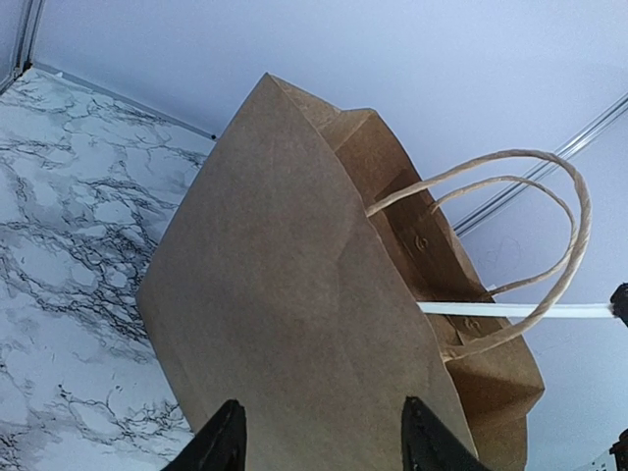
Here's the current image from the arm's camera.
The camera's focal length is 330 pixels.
**Question:** In this image, is the bag at pixel x=278, y=296 less than 20 cm from the tips of the fingers?
**Answer:** yes

